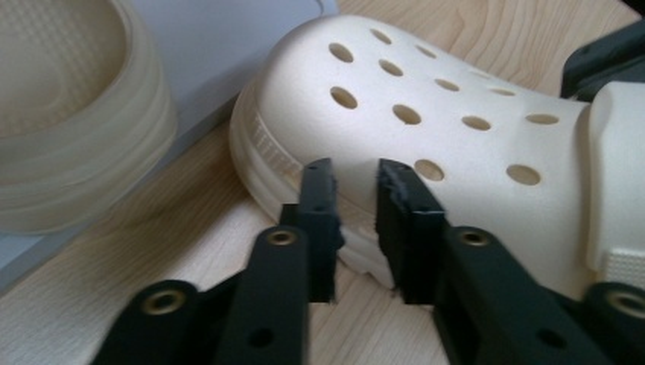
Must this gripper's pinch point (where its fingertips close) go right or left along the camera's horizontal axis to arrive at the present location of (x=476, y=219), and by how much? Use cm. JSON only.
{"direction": "right", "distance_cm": 3.1}

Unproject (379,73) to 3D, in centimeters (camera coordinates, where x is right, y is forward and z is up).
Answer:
(1.8, 10.3, 3.4)

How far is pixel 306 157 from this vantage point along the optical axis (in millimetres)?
98

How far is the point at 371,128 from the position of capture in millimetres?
95

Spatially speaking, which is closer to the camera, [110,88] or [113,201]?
[110,88]

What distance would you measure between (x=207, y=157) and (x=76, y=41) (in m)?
0.065

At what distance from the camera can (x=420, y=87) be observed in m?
0.104

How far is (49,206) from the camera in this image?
9.3 centimetres

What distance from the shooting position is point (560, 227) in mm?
81

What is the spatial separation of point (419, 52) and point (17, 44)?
0.138m

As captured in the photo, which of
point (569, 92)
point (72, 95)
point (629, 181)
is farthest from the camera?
point (569, 92)

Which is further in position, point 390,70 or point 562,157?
point 390,70

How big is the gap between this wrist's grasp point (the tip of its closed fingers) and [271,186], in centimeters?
2.8

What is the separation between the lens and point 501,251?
6.3 cm

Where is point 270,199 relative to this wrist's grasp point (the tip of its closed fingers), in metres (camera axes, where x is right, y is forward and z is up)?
(-0.030, 0.016, -0.005)

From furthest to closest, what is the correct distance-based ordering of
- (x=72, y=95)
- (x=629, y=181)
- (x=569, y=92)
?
(x=569, y=92) > (x=72, y=95) > (x=629, y=181)

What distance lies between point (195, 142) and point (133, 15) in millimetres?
65

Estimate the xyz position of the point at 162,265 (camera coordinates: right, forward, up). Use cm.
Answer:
(-6.5, 13.4, -3.4)

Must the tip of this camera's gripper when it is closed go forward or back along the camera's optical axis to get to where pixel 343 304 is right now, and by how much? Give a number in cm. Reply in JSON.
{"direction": "forward", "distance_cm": 3.5}

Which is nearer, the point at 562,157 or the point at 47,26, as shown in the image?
the point at 562,157

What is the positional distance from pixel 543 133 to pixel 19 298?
0.181 meters

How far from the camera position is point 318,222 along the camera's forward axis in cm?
7.2

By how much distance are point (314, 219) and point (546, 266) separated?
62 millimetres

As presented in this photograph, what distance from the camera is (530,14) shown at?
0.939 ft

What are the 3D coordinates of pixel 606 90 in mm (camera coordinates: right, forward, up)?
(80, 92, 26)

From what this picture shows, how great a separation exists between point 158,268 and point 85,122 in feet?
0.220

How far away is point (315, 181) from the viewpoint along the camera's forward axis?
84 mm
